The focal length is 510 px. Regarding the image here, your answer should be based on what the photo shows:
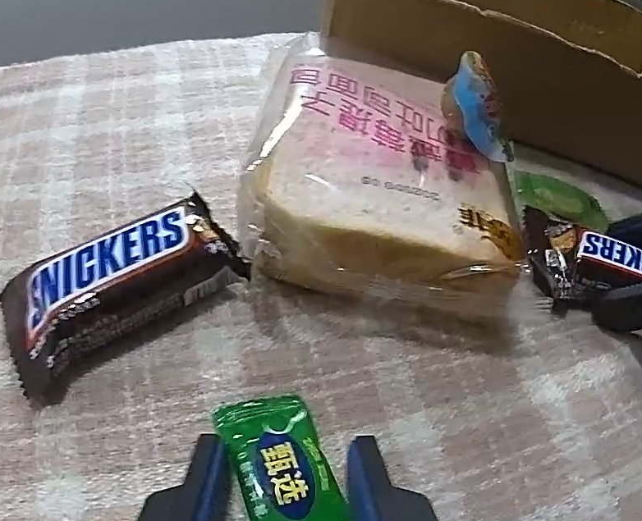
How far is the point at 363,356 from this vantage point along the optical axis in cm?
14.6

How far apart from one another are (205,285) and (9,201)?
9.2 centimetres

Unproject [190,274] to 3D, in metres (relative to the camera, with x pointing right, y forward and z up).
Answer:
(-0.037, 0.140, -0.004)

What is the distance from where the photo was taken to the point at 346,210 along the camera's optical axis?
13.6 centimetres

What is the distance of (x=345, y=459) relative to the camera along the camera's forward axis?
0.405 ft

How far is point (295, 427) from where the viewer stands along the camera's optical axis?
123 mm

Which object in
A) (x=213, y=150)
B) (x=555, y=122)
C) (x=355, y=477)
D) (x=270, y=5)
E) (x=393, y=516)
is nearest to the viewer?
(x=393, y=516)

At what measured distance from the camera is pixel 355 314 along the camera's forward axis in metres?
0.155

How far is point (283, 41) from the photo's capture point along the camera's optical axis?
27.5 centimetres

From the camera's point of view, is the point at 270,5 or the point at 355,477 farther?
the point at 270,5

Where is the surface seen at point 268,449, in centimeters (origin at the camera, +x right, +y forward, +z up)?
(-1.3, 11.7, -4.6)

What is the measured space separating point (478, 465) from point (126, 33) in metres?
0.678

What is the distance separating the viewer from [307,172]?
0.139 meters

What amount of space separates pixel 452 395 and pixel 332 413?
0.037 meters

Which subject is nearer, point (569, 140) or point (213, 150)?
point (213, 150)

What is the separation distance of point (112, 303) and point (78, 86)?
151mm

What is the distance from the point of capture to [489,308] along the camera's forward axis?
0.477 ft

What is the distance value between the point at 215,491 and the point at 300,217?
0.073 m

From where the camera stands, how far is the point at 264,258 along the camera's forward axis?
145 mm

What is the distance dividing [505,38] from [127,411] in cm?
20.0

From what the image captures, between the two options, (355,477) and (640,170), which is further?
(640,170)

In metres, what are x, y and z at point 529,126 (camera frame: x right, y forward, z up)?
(0.101, 0.225, 0.067)

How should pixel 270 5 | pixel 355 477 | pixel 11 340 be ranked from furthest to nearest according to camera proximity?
pixel 270 5 > pixel 11 340 > pixel 355 477
